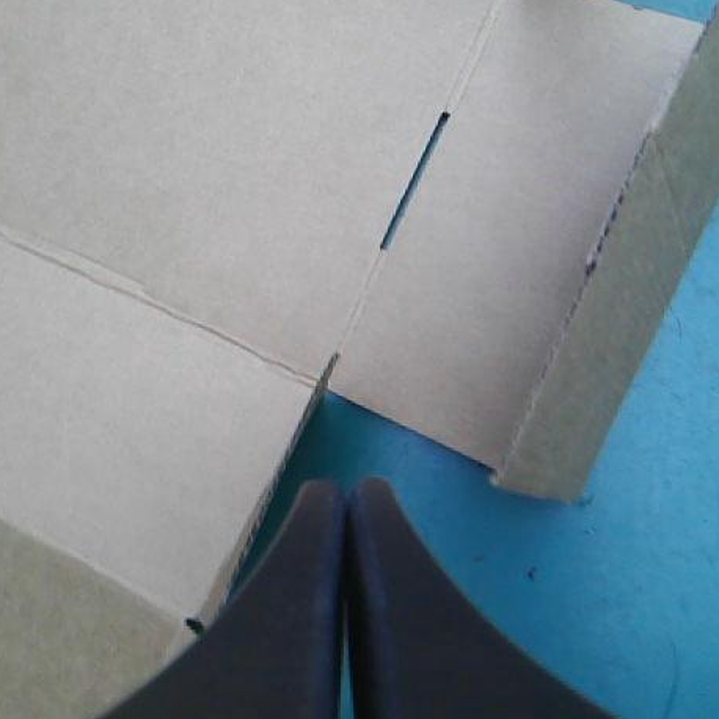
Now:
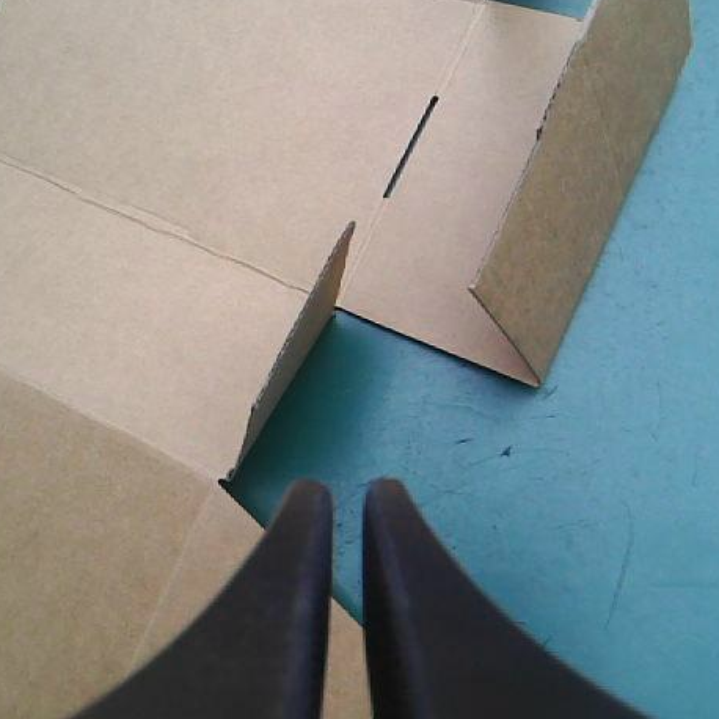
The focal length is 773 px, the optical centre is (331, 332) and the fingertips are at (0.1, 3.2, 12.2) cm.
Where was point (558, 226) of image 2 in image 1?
[607, 349]
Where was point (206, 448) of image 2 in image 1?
[171, 577]
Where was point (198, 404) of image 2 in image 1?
[160, 519]
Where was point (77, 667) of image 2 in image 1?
out of view
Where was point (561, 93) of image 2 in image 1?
[624, 207]
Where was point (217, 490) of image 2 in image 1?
[184, 632]
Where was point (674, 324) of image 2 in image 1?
out of view
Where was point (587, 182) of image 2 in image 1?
[647, 280]
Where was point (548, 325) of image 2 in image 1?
[587, 450]
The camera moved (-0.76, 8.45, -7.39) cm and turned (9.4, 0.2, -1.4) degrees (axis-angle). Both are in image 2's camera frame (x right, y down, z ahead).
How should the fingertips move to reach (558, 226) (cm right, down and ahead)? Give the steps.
In image 1: (607, 349)
Lens distortion: small
Without the rotation = (607, 349) rotated by (-9.4, -0.2, 1.4) degrees = (607, 484)
Shift in y = 484 − 226 = 258 px
Pixels from centre = 484 − 332 = 152 px
Depth = (focal length × move down − pixels from centre × move ahead) ÷ shift = (773 × 8.45 − 152 × (-7.39)) ÷ 258 = (6531.85 − (-1123.28)) ÷ 258 = 7655.13 ÷ 258 = 29.7 cm
Right of the camera = (x − centre x) × depth ÷ focal length = (558 − 331) × 29.7 ÷ 773 = 8.7 cm
Down from the camera = (y − centre y) × depth ÷ focal length = (226 − 332) × 29.7 ÷ 773 = -4.1 cm
From the fingertips = (right, down, depth) − fingertips = (8.7, -4.1, 29.7) − (0.1, 3.2, 12.2) = (8.6, -7.3, 17.5) cm
Between the fingers? no
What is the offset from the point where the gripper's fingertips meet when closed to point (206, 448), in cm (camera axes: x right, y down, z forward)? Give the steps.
In image 1: (171, 577)
Lens distortion: small
Without the rotation = (171, 577) rotated by (-9.4, -0.2, 1.4) degrees = (149, 721)
Shift in y = 721 − 448 = 273 px
Pixels from centre = 721 − 332 = 389 px
Depth = (focal length × move down − pixels from centre × move ahead) ÷ shift = (773 × 8.45 − 389 × (-7.39)) ÷ 273 = (6531.85 − (-2874.71)) ÷ 273 = 9406.56 ÷ 273 = 34.5 cm
Right of the camera = (x − centre x) × depth ÷ focal length = (206 − 331) × 34.5 ÷ 773 = -5.6 cm
Down from the camera = (y − centre y) × depth ÷ focal length = (448 − 332) × 34.5 ÷ 773 = 5.2 cm
From the fingertips = (right, down, depth) − fingertips = (-5.6, 5.2, 34.5) − (0.1, 3.2, 12.2) = (-5.7, 2.0, 22.3) cm
Between the fingers? no
